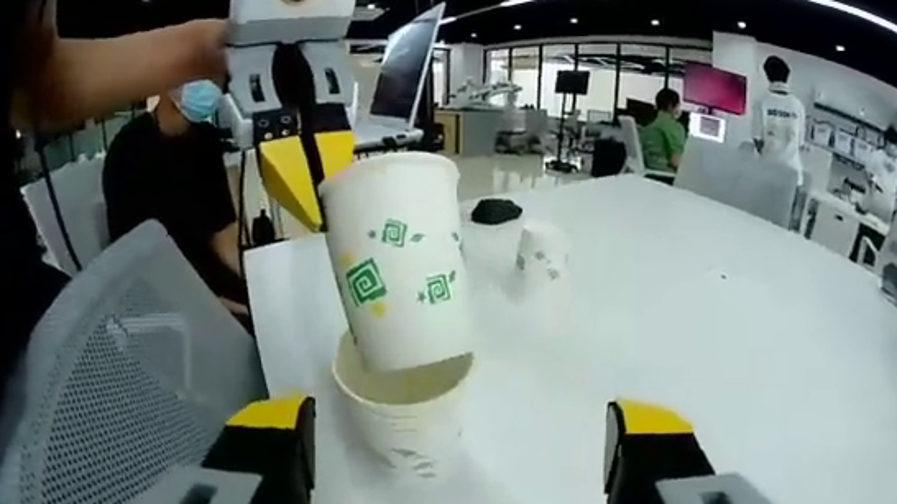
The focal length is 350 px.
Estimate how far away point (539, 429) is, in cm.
23.0
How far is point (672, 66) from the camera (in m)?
4.161
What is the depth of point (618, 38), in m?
4.591
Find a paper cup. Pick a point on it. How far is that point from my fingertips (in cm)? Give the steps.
Where the fingertips would meet: pixel (487, 378), depth ≈ 12.8 cm
Paper cup: pixel (393, 212), depth ≈ 13.4 cm
Forward = object depth - fingertip depth = 13.4 - 12.8 = 0.6 cm
Right of the fingertips ≈ -3.7 cm
Down from the fingertips ≈ -6.5 cm
Distance = sqrt(forward^2 + right^2 + down^2) = sqrt(0.6^2 + (-3.7)^2 + (-6.5)^2) = 7.5 cm
